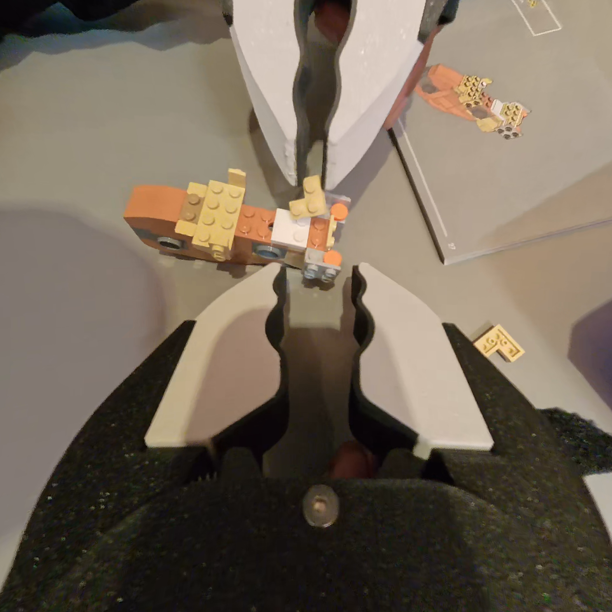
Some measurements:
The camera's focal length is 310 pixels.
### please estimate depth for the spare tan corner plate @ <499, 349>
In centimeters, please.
13.9 cm

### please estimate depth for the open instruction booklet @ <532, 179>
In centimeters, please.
15.9 cm

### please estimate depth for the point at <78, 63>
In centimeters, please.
23.6 cm

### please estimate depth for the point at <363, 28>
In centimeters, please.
9.5 cm

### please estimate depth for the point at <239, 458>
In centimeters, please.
6.1 cm

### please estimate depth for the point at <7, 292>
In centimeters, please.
19.1 cm

